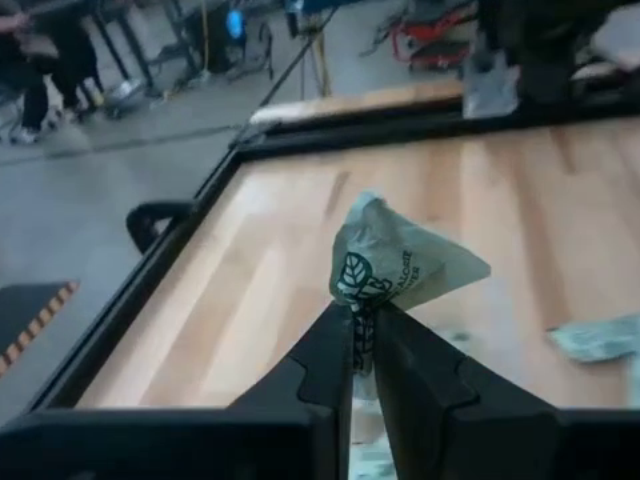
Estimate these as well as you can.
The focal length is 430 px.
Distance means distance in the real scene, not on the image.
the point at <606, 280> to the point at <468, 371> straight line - 10.6 inches.
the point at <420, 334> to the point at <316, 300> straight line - 10.0 inches.
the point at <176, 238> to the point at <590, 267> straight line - 14.3 inches.
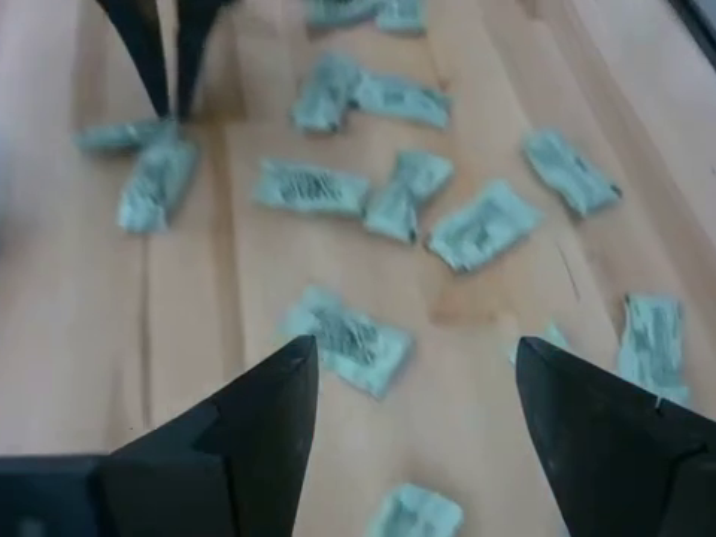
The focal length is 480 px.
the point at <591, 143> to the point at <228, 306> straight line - 8.8 inches.
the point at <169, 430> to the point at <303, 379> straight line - 1.1 inches.
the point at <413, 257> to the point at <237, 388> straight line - 7.0 inches.
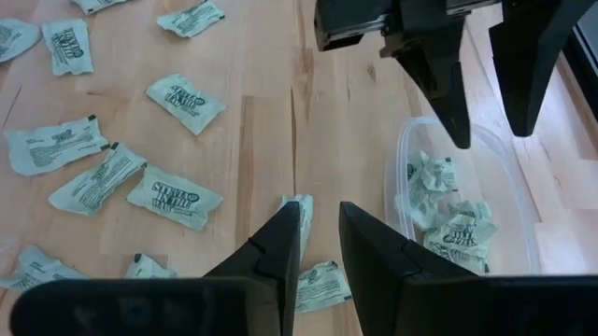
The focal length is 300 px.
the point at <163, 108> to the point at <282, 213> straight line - 7.5 inches.
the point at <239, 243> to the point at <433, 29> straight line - 6.9 inches.
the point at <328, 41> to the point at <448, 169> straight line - 6.9 inches.
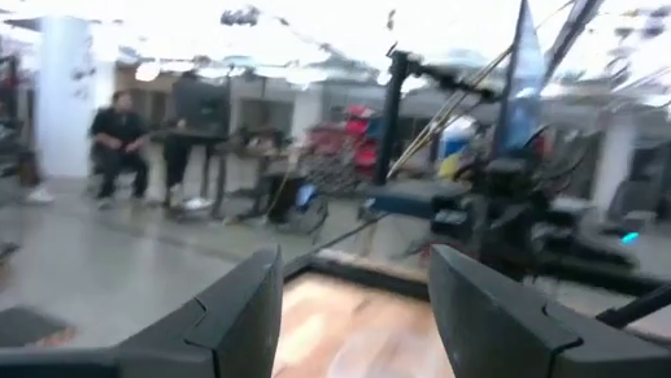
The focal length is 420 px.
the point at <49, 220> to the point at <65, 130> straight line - 48.4 inches.
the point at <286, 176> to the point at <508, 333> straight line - 149.1 inches.
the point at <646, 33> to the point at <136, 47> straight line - 178.4 inches.
